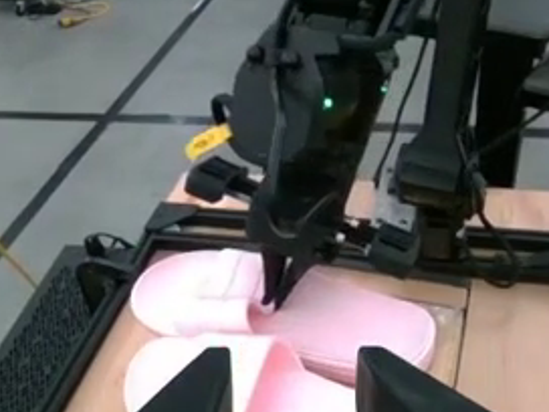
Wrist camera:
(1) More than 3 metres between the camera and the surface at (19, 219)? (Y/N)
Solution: N
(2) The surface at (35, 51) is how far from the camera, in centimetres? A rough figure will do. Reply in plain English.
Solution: Looking through the camera, the surface at (35, 51) is about 348 centimetres away.
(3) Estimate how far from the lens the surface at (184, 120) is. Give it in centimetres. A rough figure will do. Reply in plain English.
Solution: The camera sees the surface at (184, 120) at a depth of 278 centimetres.
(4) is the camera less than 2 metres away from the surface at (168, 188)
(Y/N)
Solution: N
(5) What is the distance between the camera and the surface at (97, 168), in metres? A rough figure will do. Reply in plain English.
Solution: Looking through the camera, the surface at (97, 168) is about 2.54 metres away.
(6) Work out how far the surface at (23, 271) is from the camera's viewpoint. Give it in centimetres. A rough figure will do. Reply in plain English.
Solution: From the lens, the surface at (23, 271) is about 206 centimetres away.
